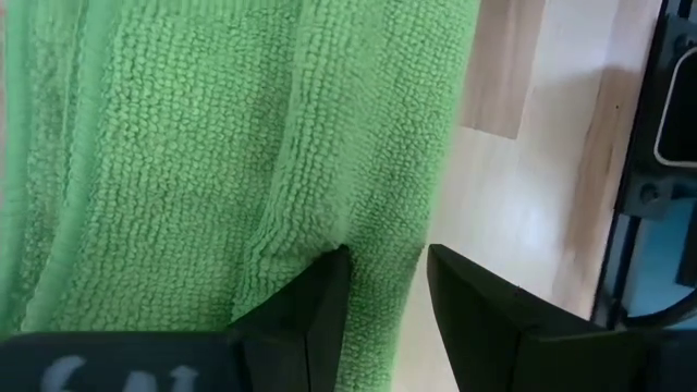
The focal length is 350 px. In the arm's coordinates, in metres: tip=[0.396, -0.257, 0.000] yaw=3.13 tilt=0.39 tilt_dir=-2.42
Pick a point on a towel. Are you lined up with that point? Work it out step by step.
Towel: at (380, 245)
Spot straight below the gripper: (384, 261)
Gap right in the picture: about -0.002 m
Gap up in the picture: about 0.005 m
Picture right, in the arm's axes = (cos(yaw), sin(yaw)) = (cos(3.13), sin(3.13)) = (-1.000, 0.012)
Picture up, in the arm's axes = (-sin(yaw), cos(yaw)) = (-0.012, -1.000)
Move = gap right * picture right + gap up * picture up = -0.002 * (-1.000, 0.012) + 0.005 * (-0.012, -1.000) = (0.002, -0.005) m
Goal = tip + move = (0.396, -0.257) + (0.002, -0.005) = (0.398, -0.262) m
Distance to move = sqrt(0.002^2 + (-0.005)^2) = 0.005 m
Lined up (within 0.02 m)? 0.005 < 0.02, so yes
